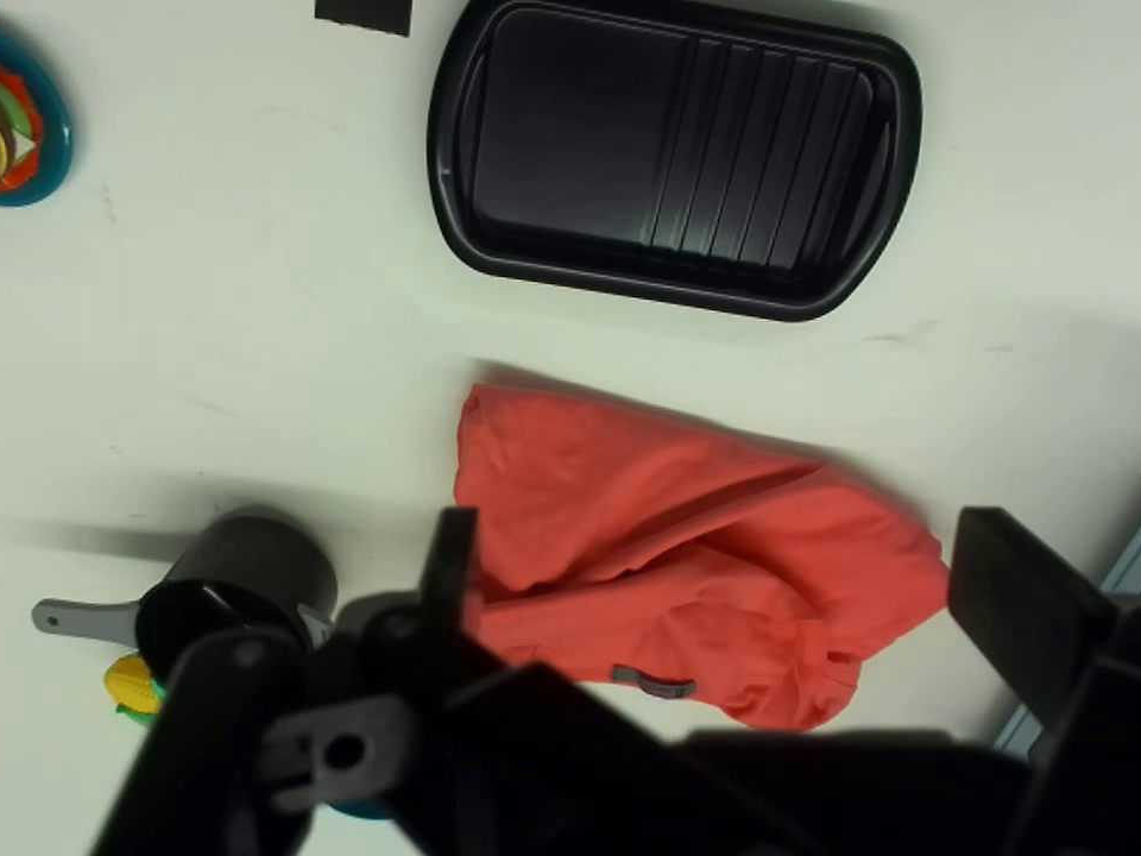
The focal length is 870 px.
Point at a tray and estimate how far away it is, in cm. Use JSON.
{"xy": [663, 149], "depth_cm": 47.5}
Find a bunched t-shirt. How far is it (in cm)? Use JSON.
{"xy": [686, 536], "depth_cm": 54.5}
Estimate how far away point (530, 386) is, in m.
0.559
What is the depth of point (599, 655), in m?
0.658
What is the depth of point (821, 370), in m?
0.546
